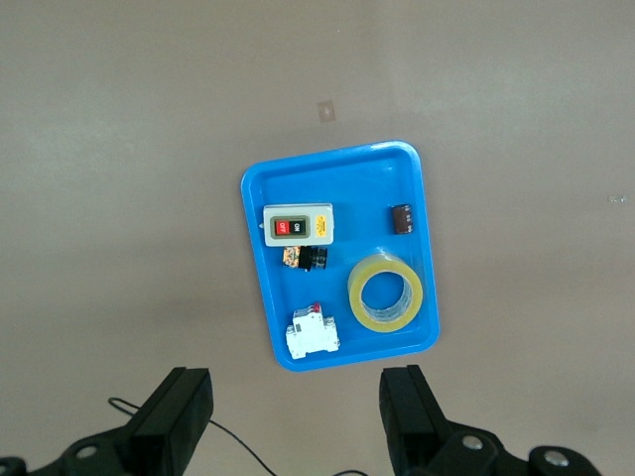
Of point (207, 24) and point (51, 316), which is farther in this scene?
point (51, 316)

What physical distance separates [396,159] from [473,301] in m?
0.266

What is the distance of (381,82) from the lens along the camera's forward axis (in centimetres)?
55.7

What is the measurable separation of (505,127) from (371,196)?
225 mm

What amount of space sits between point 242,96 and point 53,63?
0.889ft

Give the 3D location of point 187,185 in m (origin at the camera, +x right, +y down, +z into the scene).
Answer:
(-0.201, -0.085, 0.579)

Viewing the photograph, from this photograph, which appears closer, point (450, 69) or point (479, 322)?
point (450, 69)

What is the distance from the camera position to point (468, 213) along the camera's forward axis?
0.598 meters

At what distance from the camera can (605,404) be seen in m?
0.668

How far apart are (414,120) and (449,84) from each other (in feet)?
0.235

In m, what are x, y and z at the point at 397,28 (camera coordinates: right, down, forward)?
(0.109, -0.305, 0.543)

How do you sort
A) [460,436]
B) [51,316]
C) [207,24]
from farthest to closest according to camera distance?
1. [51,316]
2. [207,24]
3. [460,436]

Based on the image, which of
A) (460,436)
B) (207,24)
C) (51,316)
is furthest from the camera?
(51,316)

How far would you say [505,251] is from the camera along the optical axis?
611 millimetres

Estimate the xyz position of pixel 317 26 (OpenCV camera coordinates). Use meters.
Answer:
(-0.005, -0.306, 0.541)

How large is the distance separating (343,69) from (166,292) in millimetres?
435

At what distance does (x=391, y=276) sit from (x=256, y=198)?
0.243 metres

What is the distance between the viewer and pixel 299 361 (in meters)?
0.606

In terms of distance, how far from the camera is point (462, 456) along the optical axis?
0.351 ft

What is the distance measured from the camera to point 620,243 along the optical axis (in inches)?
24.08

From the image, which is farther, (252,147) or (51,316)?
(51,316)

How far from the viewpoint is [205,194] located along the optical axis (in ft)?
1.911

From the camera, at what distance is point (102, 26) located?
0.534 metres
